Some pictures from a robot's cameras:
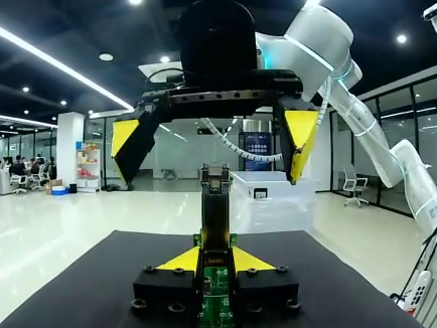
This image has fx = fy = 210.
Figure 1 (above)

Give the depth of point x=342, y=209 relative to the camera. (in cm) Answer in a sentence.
Looking through the camera, point x=342, y=209 is about 378 centimetres away.
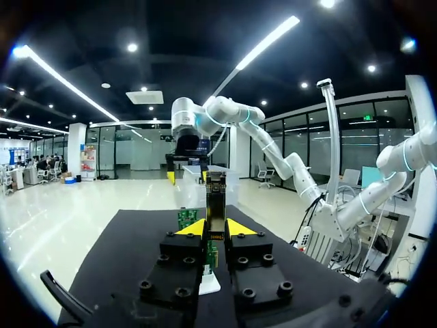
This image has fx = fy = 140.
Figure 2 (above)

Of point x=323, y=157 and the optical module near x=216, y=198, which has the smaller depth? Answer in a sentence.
Of point x=323, y=157 and the optical module near x=216, y=198, nearest the camera position is the optical module near x=216, y=198.
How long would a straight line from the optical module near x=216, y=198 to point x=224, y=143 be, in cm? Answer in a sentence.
The distance from the optical module near x=216, y=198 to point x=224, y=143 is 588 centimetres.
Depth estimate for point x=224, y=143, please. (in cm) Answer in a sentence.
Point x=224, y=143 sits 591 centimetres from the camera.
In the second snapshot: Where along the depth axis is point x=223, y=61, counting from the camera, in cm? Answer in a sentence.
Point x=223, y=61 sits 207 centimetres from the camera.
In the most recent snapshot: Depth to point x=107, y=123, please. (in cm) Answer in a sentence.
The distance between the lens and point x=107, y=123 is 441 centimetres.
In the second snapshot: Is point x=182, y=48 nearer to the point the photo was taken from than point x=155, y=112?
Yes.
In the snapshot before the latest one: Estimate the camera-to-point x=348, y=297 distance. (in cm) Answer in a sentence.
Relative to the camera, point x=348, y=297 sits at a depth of 29 centimetres.
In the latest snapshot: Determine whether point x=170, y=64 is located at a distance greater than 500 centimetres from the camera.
No.
